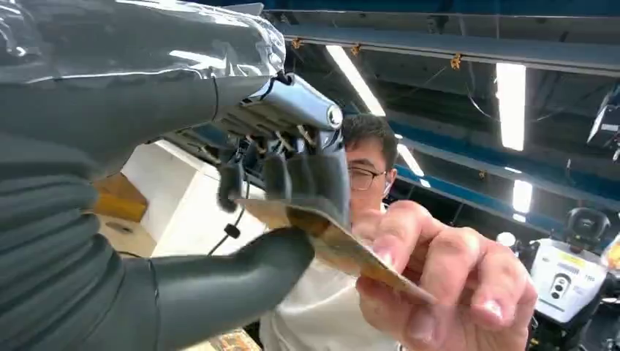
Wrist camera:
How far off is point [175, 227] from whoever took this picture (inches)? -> ~20.6 in
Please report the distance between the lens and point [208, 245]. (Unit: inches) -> ~22.6 in
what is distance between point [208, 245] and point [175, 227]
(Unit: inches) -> ~3.0 in
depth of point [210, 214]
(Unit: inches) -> ~22.3 in
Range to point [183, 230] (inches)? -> ~21.1 in
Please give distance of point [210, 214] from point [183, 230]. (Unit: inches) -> ~2.2 in
